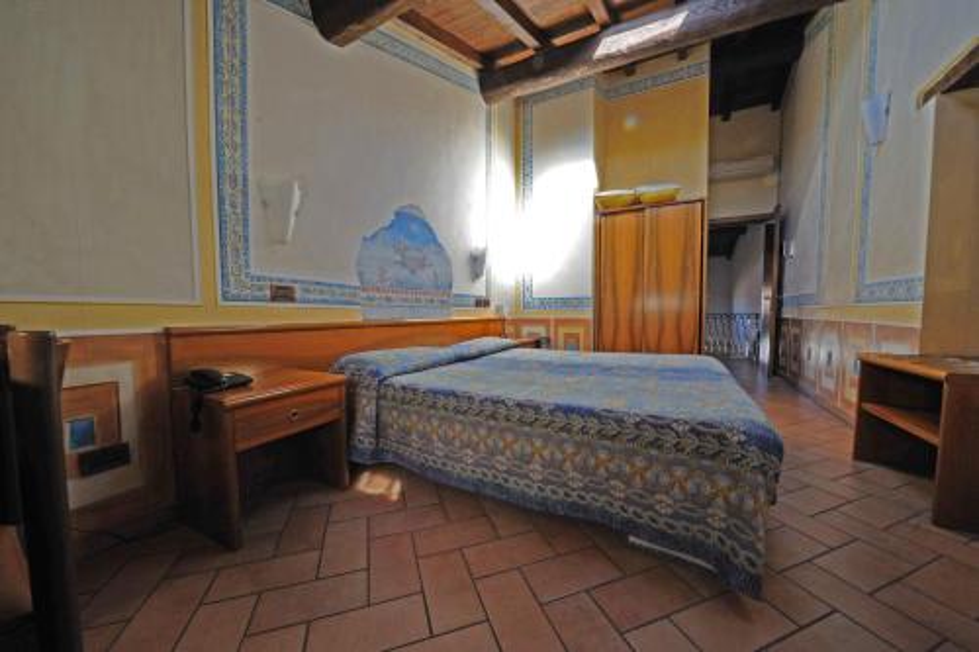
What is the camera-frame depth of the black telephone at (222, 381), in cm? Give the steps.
Edge pixels: (184, 380), (252, 380)
True size across the line of sight ≈ 27.1 cm
Size in pixels = 252 − 184 = 68 px
Focal length ≈ 370 px
Depth = focal length × true size / size in pixels = 370 × 27.1 / 68 = 147.5 cm
